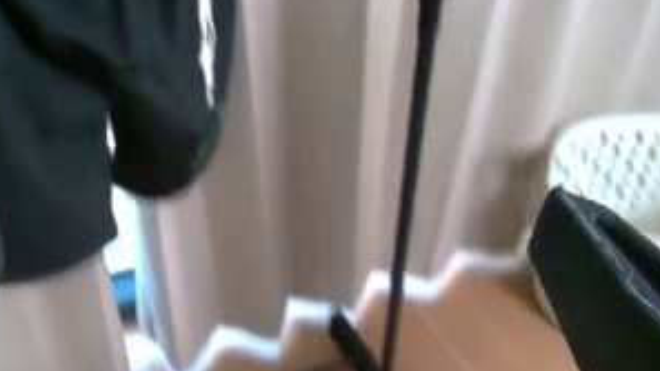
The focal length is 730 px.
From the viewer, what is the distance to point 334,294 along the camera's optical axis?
4.872 feet

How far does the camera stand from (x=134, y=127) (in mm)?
760

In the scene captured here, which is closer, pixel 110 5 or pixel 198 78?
pixel 110 5

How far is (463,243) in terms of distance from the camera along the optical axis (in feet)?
5.264

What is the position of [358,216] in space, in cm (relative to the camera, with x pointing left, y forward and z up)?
(-4.9, 136.0, -5.8)

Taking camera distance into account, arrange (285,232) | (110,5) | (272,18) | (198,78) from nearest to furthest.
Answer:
1. (110,5)
2. (198,78)
3. (272,18)
4. (285,232)

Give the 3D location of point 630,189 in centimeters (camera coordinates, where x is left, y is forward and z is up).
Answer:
(-61.9, 162.9, -1.3)

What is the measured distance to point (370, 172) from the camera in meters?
1.334

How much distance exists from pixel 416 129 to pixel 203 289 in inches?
20.85

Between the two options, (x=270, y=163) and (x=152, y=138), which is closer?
(x=152, y=138)

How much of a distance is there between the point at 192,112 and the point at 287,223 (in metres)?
0.583

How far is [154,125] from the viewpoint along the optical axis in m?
0.762

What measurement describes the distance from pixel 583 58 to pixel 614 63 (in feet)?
0.280

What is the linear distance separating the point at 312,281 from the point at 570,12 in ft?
2.169

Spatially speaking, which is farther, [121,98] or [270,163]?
[270,163]

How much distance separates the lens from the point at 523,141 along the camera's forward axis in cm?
145.1

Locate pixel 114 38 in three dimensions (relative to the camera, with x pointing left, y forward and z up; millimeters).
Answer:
(186, 616, 127)

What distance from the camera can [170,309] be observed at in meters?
1.233

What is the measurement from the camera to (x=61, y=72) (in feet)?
1.961

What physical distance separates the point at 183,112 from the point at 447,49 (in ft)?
1.984

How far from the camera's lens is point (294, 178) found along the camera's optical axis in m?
1.301

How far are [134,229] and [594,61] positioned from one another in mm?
884

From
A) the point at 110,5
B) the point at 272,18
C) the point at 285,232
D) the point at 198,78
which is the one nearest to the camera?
the point at 110,5
